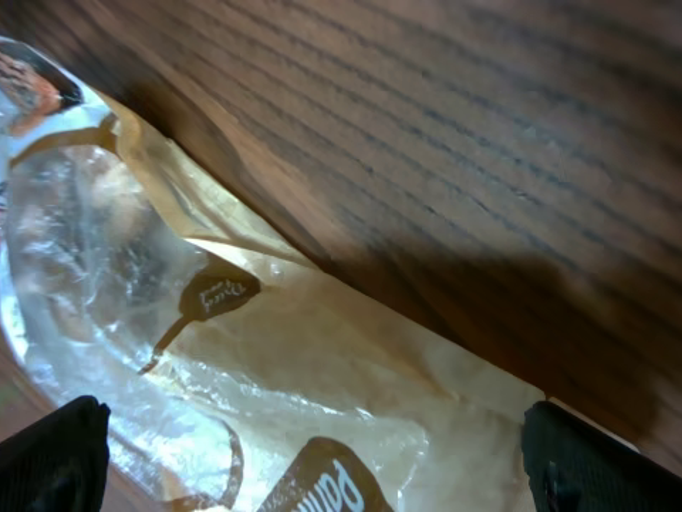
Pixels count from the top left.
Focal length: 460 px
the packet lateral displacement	left by 0.8 centimeters
